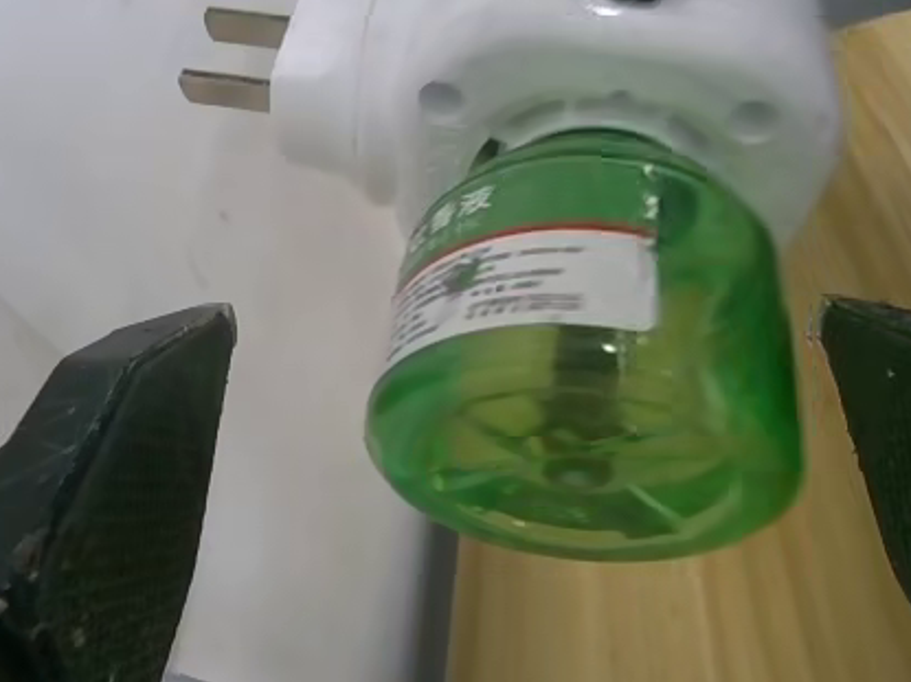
the depth at the translucent green liquid bottle at (609, 430)? A rough figure will do. Answer in a sentence.

Its depth is about 3 inches.

Tell me if the translucent green liquid bottle at (609, 430) would slide into a 2.4 inches opening without touching the sides. (yes/no)

yes

